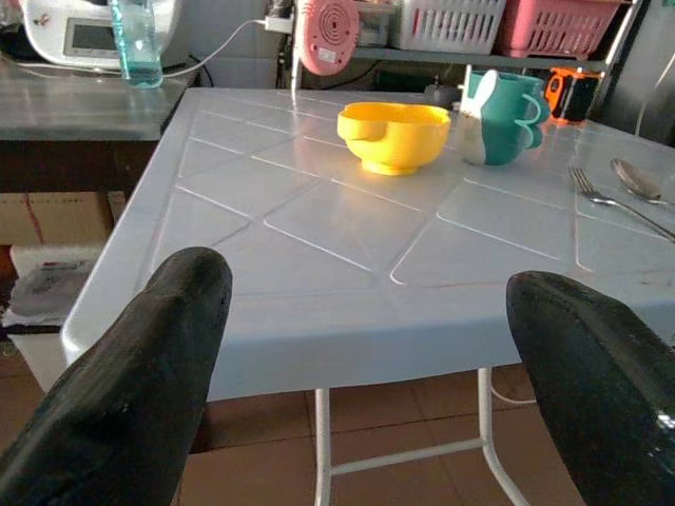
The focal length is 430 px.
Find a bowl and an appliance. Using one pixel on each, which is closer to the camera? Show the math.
Bowl: at (394, 137), depth ~ 38.5 cm
Appliance: at (69, 32), depth ~ 81.5 cm
Comparison: 38.5 < 81.5
Answer: bowl
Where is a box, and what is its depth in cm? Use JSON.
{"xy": [76, 216], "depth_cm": 102.6}
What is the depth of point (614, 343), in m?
0.068
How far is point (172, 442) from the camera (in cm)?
6.9
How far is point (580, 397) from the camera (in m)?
0.073
